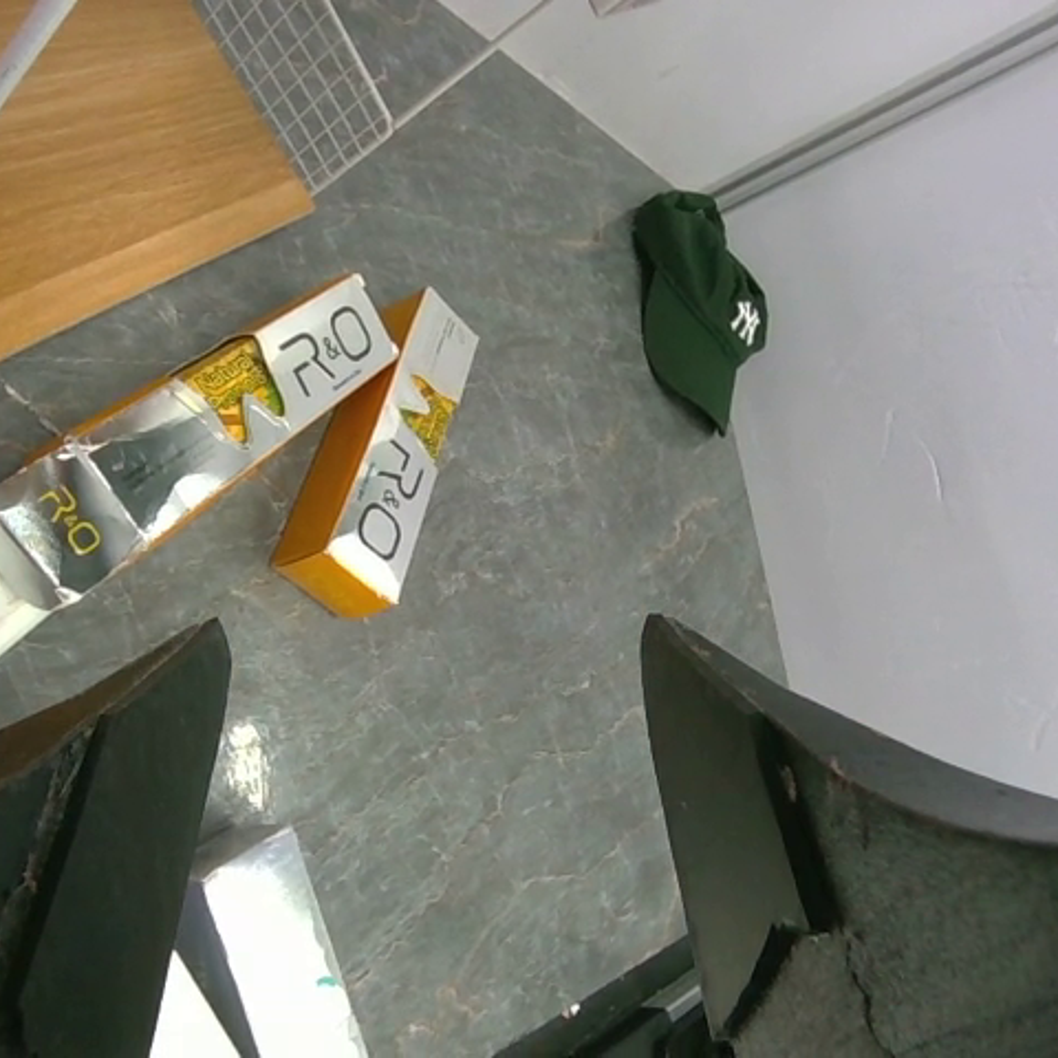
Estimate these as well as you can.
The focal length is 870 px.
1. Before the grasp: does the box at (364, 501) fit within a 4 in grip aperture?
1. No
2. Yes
2
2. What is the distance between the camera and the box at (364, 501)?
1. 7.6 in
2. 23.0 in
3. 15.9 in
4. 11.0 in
3
